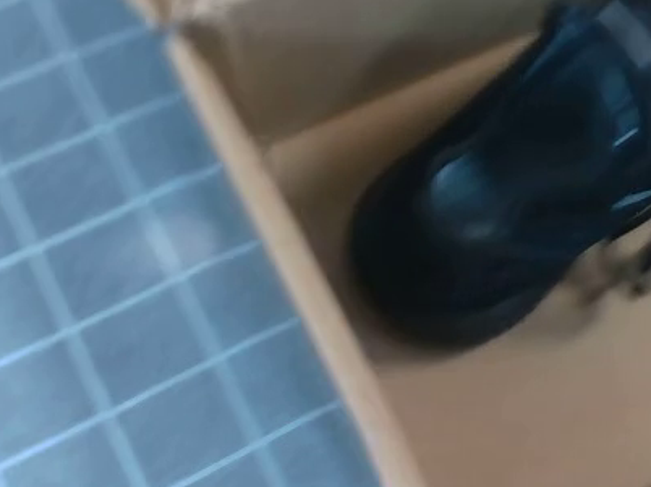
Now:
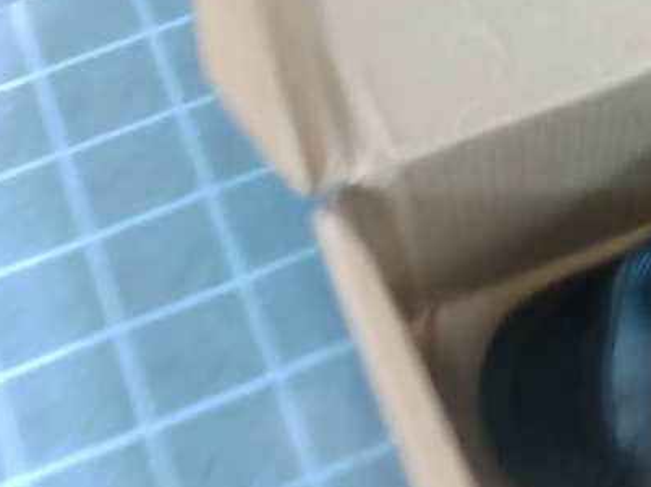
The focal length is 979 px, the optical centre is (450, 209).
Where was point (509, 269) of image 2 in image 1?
[325, 107]
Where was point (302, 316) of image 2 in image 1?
[156, 155]
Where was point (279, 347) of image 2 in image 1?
[139, 178]
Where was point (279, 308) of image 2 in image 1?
[136, 149]
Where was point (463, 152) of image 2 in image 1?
out of view
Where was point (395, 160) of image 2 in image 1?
[225, 2]
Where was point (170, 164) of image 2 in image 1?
[30, 34]
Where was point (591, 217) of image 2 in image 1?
[386, 60]
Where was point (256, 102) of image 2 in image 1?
out of view
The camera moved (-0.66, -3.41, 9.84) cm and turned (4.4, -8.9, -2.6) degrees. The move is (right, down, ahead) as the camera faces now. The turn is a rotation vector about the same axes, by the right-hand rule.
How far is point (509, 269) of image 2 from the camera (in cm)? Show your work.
Match in image 1: (325, 107)
Lens distortion: small
Without the rotation = (325, 107) rotated by (-4.4, 8.9, 2.6) degrees = (481, 181)
Disparity in y = 181 - 269 = -88 px
Pixels from centre = 181 - 209 = -28 px
Depth = (focal length * move down - pixels from centre * move ahead) / disparity = (979 * (-3.41) - (-28) * 9.84) / (-88) = (-3338.39 - (-275.52)) / (-88) = -3062.87 / (-88) = 34.8 cm
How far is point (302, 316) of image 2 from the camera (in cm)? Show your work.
Match in image 1: (156, 155)
Lens distortion: small
Without the rotation = (156, 155) rotated by (-4.4, 8.9, 2.6) degrees = (317, 221)
Disparity in y = 221 - 316 = -95 px
Pixels from centre = 221 - 209 = 12 px
Depth = (focal length * move down - pixels from centre * move ahead) / disparity = (979 * (-3.41) - 12 * 9.84) / (-95) = (-3338.39 - 118.08) / (-95) = -3456.47 / (-95) = 36.4 cm
